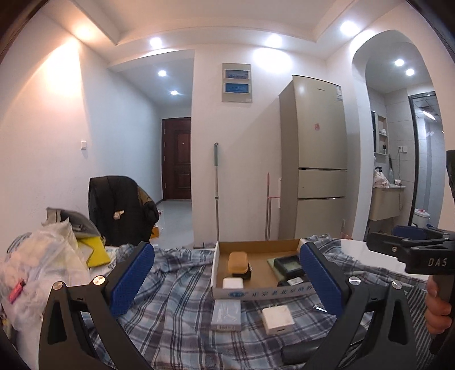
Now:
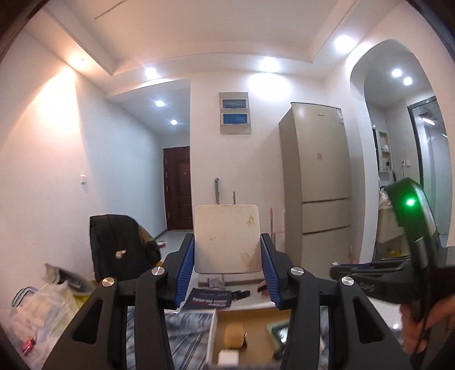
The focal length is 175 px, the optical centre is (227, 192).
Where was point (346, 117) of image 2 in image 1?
[345, 96]
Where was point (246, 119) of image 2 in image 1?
[247, 89]
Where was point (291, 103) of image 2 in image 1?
[293, 75]
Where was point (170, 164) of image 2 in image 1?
[169, 134]
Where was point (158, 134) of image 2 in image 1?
[158, 105]
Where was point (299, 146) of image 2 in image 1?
[298, 115]
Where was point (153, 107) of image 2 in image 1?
[156, 77]
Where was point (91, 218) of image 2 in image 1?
[91, 179]
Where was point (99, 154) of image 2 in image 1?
[100, 121]
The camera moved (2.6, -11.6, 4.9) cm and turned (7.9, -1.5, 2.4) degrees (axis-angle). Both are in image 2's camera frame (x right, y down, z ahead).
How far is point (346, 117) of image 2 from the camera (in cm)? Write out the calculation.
Same point in image 1: (345, 96)
Lens distortion: too large to triangulate
Depth ≈ 148.0 cm
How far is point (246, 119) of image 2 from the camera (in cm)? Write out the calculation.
Same point in image 1: (247, 89)
Lens distortion: too large to triangulate
Depth ≈ 173.9 cm
